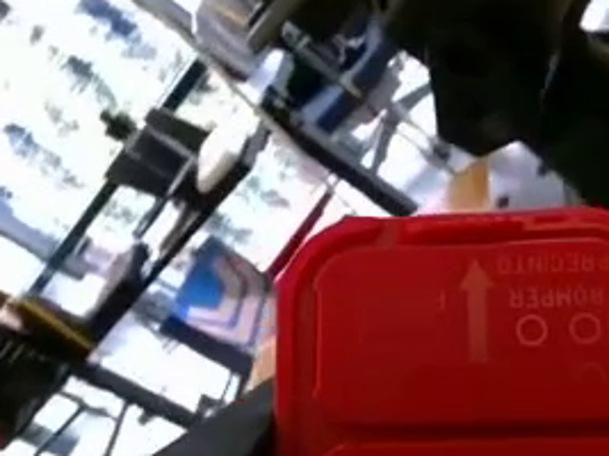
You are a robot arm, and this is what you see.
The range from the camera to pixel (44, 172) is 3.6 m.
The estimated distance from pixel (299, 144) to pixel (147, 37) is 1.5 m.
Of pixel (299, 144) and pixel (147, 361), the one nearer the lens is pixel (299, 144).
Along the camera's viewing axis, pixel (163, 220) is 2.1 m out.
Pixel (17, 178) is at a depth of 3.6 m.
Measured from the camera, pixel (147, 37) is 3.3 m away.
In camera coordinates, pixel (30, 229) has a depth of 3.7 m.
